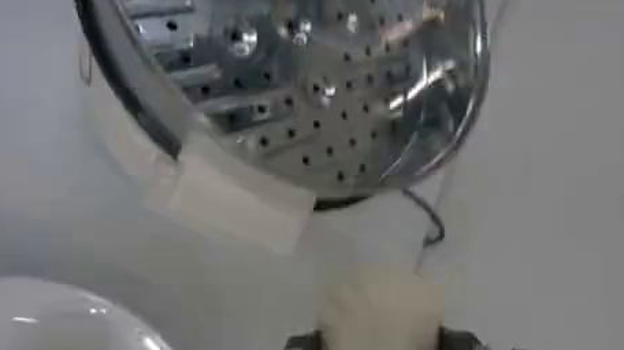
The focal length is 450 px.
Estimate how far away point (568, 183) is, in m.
0.72
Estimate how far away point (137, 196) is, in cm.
40.5
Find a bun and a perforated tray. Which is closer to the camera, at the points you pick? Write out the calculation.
Bun: at (379, 317), depth: about 20.0 cm
Perforated tray: at (316, 60), depth: about 35.4 cm
Comparison: 20.0 < 35.4
Closer: bun
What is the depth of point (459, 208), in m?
0.60
